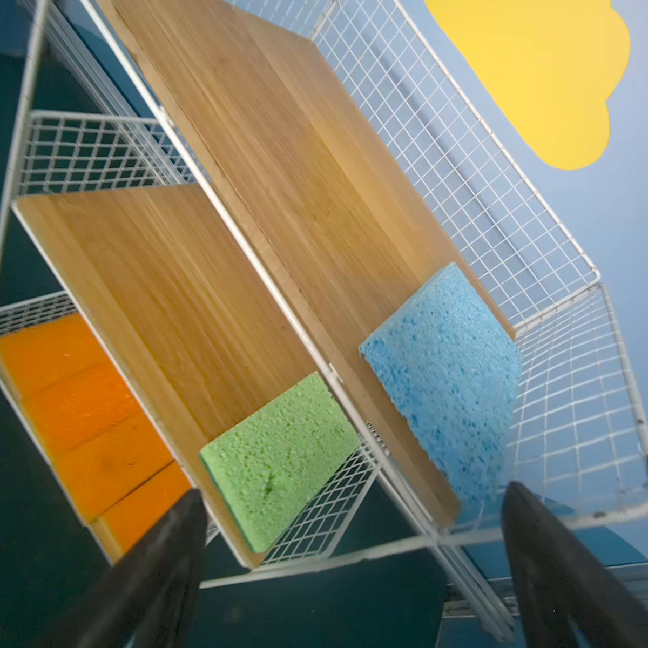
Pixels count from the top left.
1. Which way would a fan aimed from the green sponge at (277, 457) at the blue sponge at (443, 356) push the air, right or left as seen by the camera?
right
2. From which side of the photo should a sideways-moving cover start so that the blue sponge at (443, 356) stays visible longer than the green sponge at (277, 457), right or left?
left
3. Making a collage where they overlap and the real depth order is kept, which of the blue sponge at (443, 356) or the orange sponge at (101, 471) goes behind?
the orange sponge
